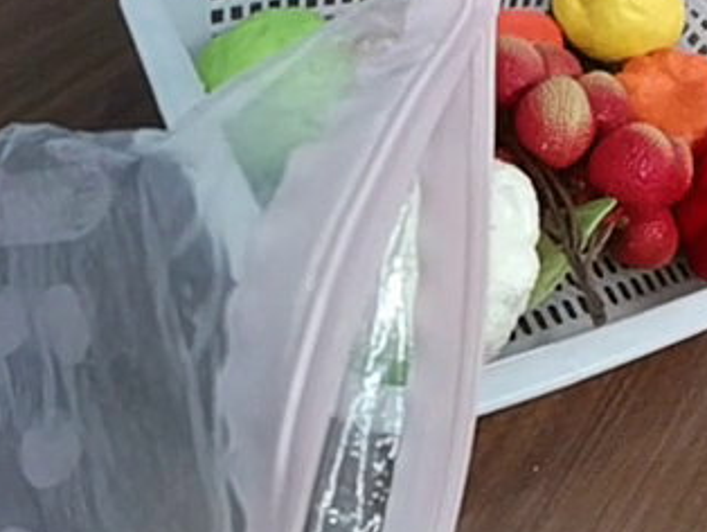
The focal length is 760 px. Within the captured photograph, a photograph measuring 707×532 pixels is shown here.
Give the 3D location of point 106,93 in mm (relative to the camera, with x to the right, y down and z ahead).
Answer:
(-131, -95, 387)

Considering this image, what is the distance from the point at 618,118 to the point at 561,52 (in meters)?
0.052

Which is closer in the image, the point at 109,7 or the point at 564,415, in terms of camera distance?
the point at 564,415

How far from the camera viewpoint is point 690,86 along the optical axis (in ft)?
1.242

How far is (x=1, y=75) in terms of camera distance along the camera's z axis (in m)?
0.382

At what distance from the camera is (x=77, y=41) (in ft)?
1.328

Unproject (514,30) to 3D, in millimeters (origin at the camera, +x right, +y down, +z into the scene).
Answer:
(92, -132, 408)

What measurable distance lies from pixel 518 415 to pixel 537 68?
0.522ft

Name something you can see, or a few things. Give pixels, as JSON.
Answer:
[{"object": "pale zipper strip", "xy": [446, 287]}]

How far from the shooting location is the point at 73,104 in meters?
0.379

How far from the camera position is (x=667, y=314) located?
0.246 meters

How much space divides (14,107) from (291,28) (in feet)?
0.531

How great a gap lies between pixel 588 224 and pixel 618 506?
126 millimetres

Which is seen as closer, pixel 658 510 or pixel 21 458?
pixel 21 458

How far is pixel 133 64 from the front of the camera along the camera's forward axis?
0.402m

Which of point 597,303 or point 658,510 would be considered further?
point 658,510

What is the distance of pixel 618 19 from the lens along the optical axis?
396 millimetres

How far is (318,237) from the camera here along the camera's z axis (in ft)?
0.368
